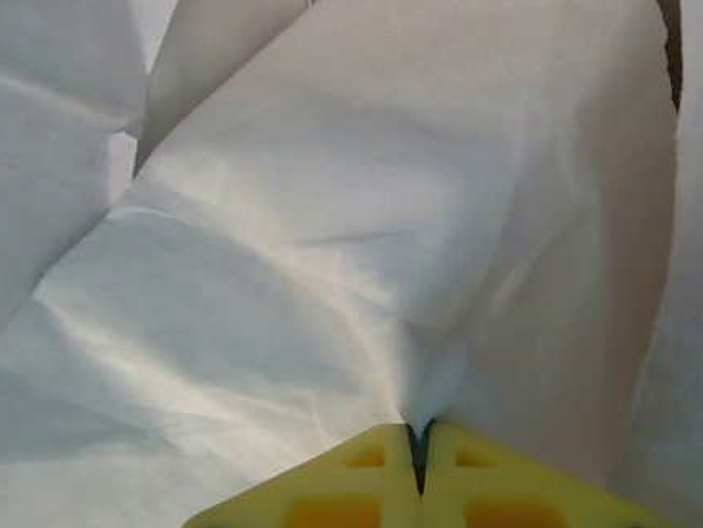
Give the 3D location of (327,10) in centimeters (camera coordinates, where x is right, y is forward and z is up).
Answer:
(-0.5, 13.9, 5.6)

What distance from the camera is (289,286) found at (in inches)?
4.42

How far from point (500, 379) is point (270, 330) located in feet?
0.13

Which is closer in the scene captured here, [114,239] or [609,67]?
[609,67]

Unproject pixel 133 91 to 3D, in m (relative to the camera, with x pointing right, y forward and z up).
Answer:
(-0.044, 0.133, 0.035)

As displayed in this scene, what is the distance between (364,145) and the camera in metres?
0.11

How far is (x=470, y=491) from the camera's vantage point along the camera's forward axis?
0.236ft

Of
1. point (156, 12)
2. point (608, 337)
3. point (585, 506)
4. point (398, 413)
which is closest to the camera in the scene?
point (585, 506)

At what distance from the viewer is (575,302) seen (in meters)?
0.11

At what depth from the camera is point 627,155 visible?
11.3 cm

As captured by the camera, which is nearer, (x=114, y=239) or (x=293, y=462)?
(x=293, y=462)

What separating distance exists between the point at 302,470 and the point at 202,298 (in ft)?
0.17

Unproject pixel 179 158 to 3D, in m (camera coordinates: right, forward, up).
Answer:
(-0.034, 0.129, 0.021)

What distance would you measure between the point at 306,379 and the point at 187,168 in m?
0.05

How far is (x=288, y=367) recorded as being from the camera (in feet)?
0.35

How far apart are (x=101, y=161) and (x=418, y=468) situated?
0.09 metres

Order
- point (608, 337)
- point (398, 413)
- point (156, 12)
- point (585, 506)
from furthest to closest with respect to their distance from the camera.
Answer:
point (156, 12), point (608, 337), point (398, 413), point (585, 506)

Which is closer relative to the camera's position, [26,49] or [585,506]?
[585,506]

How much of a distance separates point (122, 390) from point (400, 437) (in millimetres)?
60

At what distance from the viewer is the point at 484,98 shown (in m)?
0.11

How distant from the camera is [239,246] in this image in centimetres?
12.1

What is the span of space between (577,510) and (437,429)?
0.03 metres

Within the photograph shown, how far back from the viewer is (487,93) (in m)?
0.11
